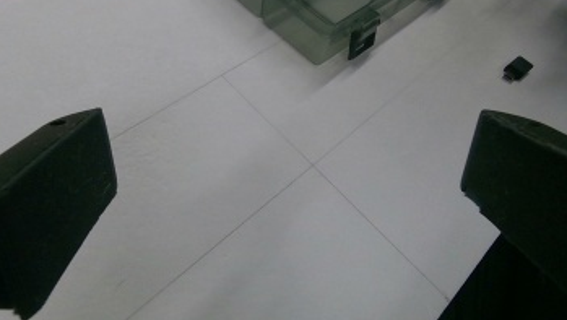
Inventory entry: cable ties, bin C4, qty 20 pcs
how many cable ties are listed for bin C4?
Bin C4 is listed with 20 pcs of cable ties.

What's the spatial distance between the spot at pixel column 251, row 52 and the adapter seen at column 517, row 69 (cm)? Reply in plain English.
About 21.3 cm.

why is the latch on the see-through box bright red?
The latch on the see-through box is black, not red.

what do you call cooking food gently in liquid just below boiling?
Simmering

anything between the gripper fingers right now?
No, the fingers are open and not holding anything.

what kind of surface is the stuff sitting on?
It's sitting on a flat white surface with thin dark lines across it.

